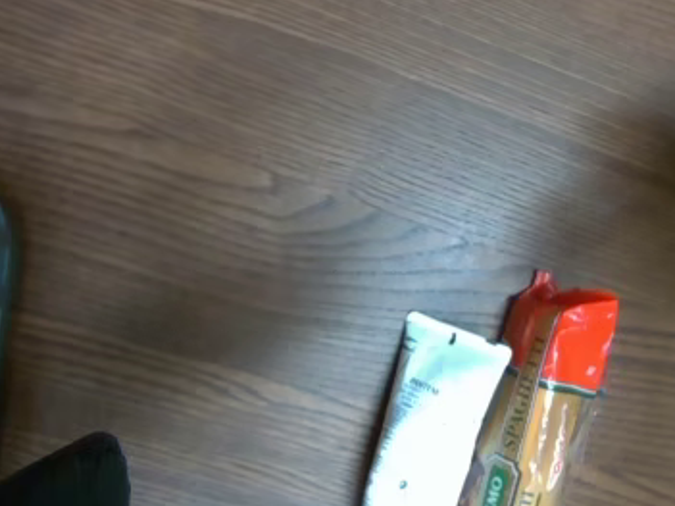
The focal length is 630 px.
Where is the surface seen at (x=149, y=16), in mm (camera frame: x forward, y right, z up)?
(396, -110, 142)

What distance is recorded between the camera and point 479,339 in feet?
1.28

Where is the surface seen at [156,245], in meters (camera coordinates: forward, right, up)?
(0.397, -0.105, 0.005)

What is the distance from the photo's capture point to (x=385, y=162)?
404 millimetres

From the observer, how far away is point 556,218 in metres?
0.41

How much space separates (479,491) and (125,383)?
230 mm

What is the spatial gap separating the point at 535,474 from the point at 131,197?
299mm

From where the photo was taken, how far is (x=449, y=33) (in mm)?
405

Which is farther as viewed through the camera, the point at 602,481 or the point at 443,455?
the point at 602,481

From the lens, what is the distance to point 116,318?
0.40 m

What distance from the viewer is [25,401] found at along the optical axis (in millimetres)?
394

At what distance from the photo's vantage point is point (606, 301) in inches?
14.83

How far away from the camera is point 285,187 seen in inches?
15.77

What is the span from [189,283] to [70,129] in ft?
0.37

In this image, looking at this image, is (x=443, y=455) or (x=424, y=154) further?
(x=424, y=154)

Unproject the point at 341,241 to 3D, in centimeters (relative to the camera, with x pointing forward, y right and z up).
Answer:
(40.3, 0.4, 0.7)

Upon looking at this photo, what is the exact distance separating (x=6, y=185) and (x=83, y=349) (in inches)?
4.06

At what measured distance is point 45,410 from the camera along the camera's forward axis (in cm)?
39.5

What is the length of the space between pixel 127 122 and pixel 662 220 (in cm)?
35.8

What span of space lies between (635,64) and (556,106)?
0.226 ft

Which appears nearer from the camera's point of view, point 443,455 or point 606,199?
point 443,455
